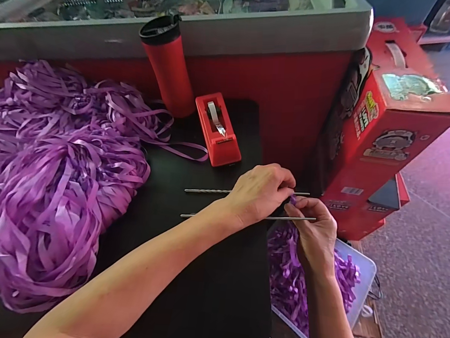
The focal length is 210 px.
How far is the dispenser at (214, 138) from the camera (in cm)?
41.5
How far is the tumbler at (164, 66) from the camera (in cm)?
44.5
